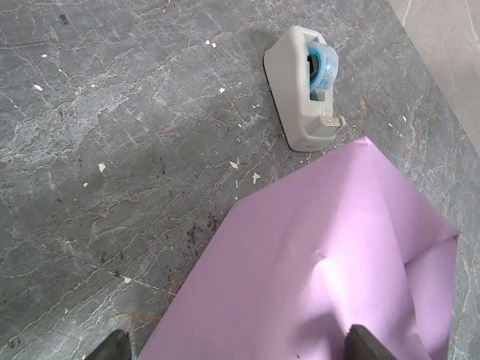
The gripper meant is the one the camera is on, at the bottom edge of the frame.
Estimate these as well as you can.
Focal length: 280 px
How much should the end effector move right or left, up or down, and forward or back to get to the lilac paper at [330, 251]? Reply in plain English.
The move that takes the tool tip to the lilac paper, in its own frame, is 3.4 centimeters to the right, 2.4 centimeters up and 1.8 centimeters forward.
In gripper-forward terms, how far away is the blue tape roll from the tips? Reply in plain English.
The blue tape roll lies ahead of the gripper tips, along the gripper axis, by 24.1 centimeters.
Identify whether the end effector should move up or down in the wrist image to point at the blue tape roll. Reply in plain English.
In the wrist camera image, pointing straight at the blue tape roll requires the gripper to move up.
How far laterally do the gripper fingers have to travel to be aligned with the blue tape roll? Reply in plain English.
Seen from the wrist camera, the blue tape roll is offset from the fingertips by 8.8 centimeters to the right.
